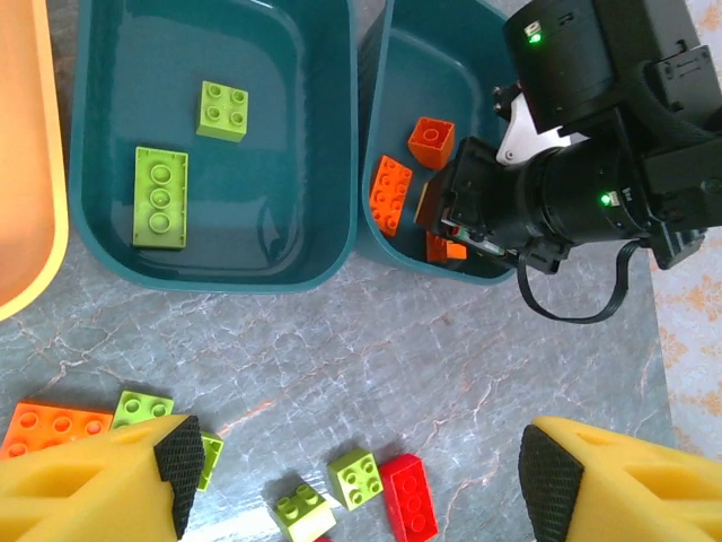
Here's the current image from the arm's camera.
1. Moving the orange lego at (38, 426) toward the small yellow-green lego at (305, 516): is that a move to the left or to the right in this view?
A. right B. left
A. right
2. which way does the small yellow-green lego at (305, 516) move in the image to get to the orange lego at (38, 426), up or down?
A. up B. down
A. up
